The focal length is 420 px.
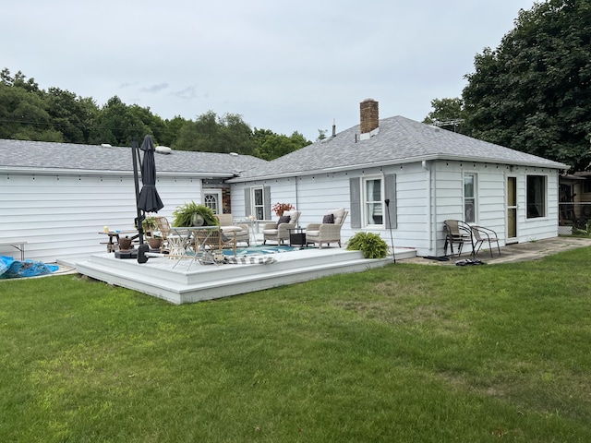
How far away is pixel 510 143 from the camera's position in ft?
64.6

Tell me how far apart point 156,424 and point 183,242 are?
4850mm

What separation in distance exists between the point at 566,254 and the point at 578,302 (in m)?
4.93

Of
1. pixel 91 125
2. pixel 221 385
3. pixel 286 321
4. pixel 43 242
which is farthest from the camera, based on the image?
pixel 91 125

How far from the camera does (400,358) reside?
12.2ft

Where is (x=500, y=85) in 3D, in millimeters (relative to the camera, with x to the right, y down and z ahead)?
(10184, -6781, 20797)

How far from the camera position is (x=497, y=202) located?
36.1ft

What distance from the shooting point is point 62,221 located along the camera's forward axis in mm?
11109

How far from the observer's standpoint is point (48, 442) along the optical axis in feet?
8.34

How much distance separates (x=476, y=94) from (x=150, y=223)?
1893 cm

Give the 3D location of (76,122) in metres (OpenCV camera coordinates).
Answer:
(-18.26, -8.27, 34.78)

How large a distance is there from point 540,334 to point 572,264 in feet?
15.9

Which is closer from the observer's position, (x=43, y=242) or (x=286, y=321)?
(x=286, y=321)

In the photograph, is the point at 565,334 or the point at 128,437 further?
the point at 565,334

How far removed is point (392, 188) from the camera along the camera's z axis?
1017cm

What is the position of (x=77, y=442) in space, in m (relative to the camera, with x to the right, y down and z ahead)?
(-1.33, 1.35, 2.55)

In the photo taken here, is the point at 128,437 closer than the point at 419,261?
Yes

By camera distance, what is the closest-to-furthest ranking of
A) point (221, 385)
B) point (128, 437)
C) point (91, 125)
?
point (128, 437) → point (221, 385) → point (91, 125)

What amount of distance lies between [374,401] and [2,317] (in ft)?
16.7

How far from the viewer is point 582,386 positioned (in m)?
3.15

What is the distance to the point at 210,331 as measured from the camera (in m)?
4.57

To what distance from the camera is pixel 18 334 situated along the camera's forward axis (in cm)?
471

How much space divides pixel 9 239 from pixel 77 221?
162cm
